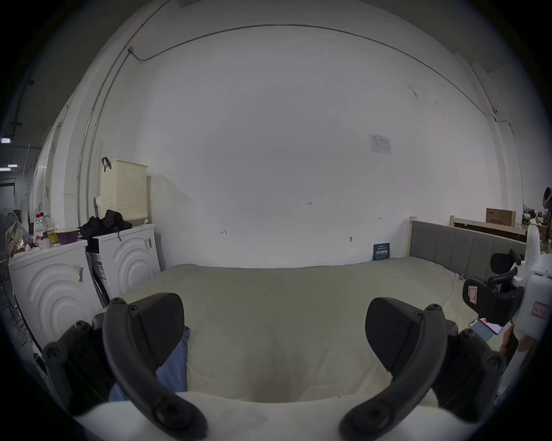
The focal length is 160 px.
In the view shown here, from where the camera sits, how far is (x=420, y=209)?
3.807ft

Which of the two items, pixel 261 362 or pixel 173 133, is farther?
pixel 173 133

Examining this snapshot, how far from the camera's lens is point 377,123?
108.5 cm

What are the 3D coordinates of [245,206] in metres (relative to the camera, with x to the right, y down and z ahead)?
(-0.227, -0.106, 1.181)

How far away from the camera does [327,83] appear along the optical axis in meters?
1.05

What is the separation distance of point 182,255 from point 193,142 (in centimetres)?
95.1

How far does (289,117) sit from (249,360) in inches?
56.53

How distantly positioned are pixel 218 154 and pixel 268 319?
45.05 inches

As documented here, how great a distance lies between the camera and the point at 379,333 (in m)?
0.06

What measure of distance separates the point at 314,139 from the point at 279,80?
0.64 m

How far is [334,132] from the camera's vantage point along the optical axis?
111.0 centimetres

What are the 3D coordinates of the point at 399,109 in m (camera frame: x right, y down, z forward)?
(1.216, -1.108, 1.052)

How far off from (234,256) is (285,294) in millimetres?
582

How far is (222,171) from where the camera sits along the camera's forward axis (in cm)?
115.6

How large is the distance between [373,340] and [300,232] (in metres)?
1.14

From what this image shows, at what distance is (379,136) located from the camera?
110.2 cm

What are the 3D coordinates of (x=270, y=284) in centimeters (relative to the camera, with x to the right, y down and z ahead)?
(-3.4, 36.7, 89.7)

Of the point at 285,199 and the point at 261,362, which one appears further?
the point at 285,199

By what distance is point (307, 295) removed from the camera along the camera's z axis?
2.498 ft

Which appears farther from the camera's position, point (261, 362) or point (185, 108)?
point (185, 108)

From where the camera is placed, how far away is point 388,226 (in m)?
1.18
